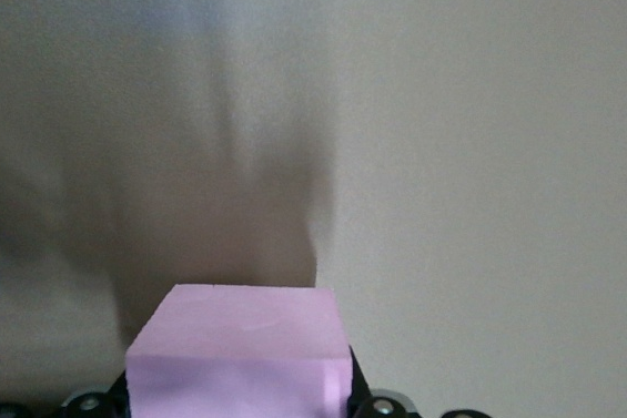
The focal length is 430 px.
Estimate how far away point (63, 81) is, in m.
0.144
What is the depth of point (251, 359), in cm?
11.6
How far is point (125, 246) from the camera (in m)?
0.166
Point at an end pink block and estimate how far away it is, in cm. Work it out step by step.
Position in the image: (241, 370)
Edge pixels: (128, 380), (351, 380)
Span in the image = 351 - 128 = 223 px
Physical span ≈ 6.1 cm
Distance from the camera = focal length · physical span / span in the image = 430 · 6.1 / 223 = 11.8 cm
